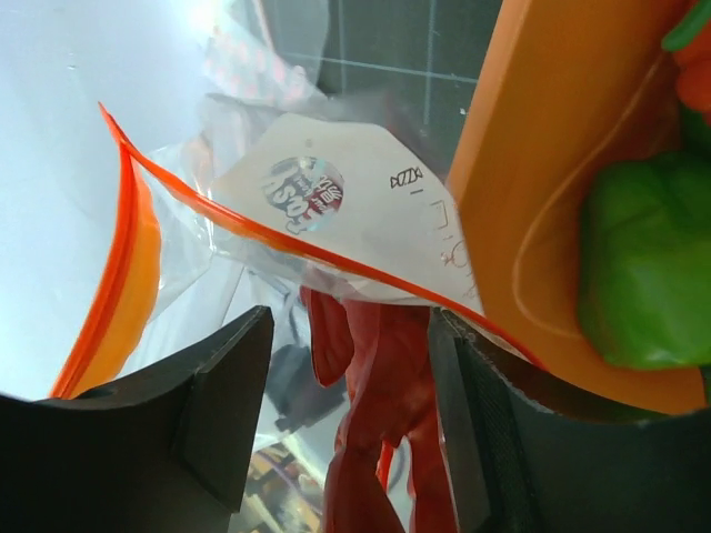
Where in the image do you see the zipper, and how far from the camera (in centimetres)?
(278, 240), 13.5 cm
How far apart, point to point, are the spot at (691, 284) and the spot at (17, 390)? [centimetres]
78.1 cm
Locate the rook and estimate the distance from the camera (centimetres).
I can't tell, because I don't see any rook.
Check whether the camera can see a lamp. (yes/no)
No
